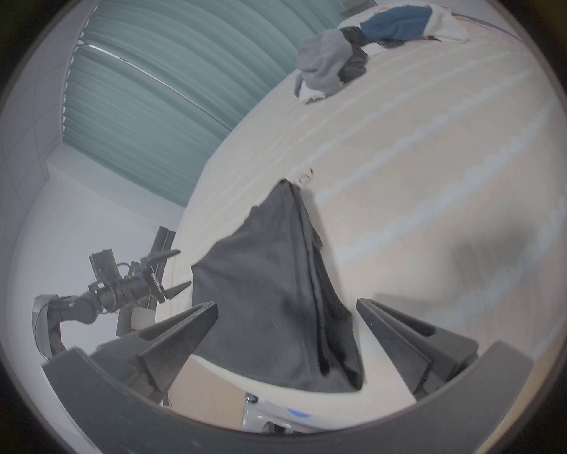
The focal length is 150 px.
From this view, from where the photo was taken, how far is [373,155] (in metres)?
0.15

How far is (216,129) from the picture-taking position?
4.517 feet

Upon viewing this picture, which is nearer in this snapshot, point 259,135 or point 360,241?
point 360,241

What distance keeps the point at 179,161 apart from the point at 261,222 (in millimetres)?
2110

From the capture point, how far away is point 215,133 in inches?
55.69

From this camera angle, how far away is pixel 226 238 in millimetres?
289

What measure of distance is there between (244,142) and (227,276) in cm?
57.0

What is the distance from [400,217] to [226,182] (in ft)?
1.64

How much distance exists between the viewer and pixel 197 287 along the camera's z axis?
0.932 feet

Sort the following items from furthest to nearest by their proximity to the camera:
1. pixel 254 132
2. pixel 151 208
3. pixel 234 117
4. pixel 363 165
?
pixel 151 208, pixel 234 117, pixel 254 132, pixel 363 165

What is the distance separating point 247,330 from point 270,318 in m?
0.04

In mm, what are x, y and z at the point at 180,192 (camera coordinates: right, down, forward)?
(-1604, -557, 2086)

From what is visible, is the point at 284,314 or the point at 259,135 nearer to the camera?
the point at 284,314

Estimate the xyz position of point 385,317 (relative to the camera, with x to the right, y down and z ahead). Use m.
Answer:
(0.051, 0.044, 0.061)

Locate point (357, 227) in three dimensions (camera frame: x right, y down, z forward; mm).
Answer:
(69, -1, 135)

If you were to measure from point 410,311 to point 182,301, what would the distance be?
0.52 metres

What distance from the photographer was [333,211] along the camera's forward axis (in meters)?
0.16

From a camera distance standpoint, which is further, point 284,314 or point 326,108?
point 326,108

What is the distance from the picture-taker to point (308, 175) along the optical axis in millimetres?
211

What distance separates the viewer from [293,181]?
22.9cm

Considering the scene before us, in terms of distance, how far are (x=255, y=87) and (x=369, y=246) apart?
63.98 inches

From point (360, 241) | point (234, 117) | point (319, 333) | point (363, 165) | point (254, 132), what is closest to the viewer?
point (319, 333)

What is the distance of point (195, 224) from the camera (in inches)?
23.38
